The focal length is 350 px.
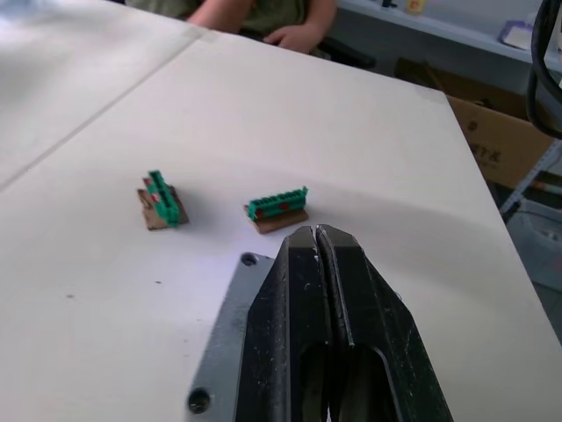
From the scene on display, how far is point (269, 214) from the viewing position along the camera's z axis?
254 mm

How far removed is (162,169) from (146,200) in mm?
43

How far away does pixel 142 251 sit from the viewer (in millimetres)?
219

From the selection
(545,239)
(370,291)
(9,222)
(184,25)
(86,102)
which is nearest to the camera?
(370,291)

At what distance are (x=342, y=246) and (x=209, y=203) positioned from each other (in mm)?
199

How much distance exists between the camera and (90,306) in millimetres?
186

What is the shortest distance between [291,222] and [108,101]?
0.229 metres

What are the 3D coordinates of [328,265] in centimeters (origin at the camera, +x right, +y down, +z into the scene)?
(1.0, 1.2, 7.3)

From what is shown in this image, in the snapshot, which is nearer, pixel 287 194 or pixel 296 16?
pixel 287 194

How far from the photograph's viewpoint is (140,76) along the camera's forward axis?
0.390 meters

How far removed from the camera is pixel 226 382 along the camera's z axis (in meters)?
0.120

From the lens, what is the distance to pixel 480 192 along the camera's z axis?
1.156 feet

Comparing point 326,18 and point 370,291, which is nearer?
point 370,291

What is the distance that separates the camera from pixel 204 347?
18.3cm

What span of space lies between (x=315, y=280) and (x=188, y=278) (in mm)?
160

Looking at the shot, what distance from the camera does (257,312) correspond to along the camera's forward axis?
6.5 cm

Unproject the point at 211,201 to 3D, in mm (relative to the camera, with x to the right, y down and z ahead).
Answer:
(-54, -6, 265)

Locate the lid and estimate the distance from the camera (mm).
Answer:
[225, 327], 136 mm
